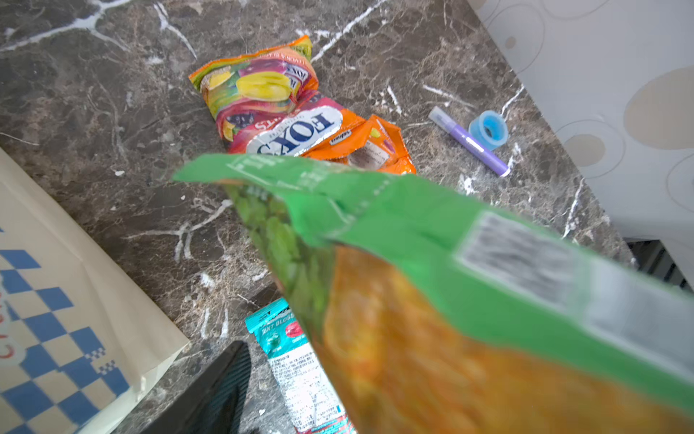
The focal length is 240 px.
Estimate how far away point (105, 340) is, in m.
0.128
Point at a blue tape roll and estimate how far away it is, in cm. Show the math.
Position in the image: (488, 128)
Opposite edges: (478, 117), (504, 143)
Size in the image = √((504 - 478)² + (143 - 117)²) = 37 px
True size ≈ 5.0 cm
Depth = focal length · true size / size in the image = 240 · 5.0 / 37 = 32.4 cm
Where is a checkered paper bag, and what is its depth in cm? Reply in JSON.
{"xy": [90, 342], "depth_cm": 11.9}
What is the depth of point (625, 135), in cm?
38.2
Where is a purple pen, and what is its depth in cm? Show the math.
Position in the image: (442, 119)
Opposite edges: (432, 110), (507, 174)
Size in the image = √((507 - 432)² + (174 - 110)²) = 99 px
True size ≈ 13.2 cm
Depth = focal length · true size / size in the image = 240 · 13.2 / 99 = 32.0 cm
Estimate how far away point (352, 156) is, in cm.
23.2
